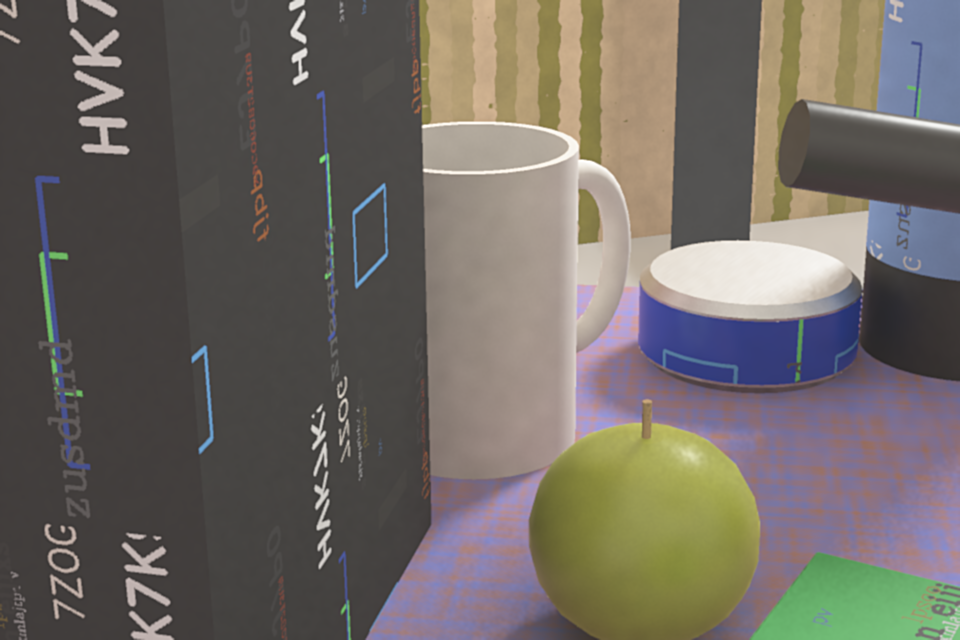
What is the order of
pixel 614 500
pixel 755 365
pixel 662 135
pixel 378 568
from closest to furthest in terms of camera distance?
pixel 614 500 < pixel 378 568 < pixel 755 365 < pixel 662 135

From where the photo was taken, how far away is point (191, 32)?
0.940 ft

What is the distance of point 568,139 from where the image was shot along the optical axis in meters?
0.52

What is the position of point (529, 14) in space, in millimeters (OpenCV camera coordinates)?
(106, -652, 3353)

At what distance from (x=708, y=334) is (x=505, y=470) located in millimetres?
105

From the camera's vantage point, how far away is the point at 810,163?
37.9 centimetres

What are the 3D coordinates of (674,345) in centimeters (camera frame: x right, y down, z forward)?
(7.3, 1.0, 58.8)

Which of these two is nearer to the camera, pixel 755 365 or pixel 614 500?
pixel 614 500

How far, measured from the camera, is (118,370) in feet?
0.99

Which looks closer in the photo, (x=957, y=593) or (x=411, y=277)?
(x=957, y=593)

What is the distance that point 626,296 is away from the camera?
2.247 feet

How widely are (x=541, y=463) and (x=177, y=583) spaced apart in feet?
0.73

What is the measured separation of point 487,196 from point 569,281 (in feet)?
0.16

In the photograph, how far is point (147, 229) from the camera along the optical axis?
290 mm

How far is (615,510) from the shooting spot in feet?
1.30

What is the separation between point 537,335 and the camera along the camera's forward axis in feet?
1.67

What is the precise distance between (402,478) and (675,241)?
8.690 ft
